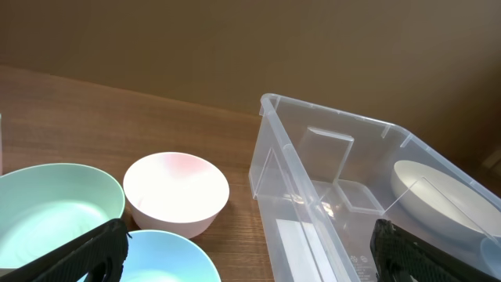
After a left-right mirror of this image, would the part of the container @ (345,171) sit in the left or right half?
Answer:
Left
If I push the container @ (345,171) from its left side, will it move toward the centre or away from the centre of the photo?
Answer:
Away from the centre
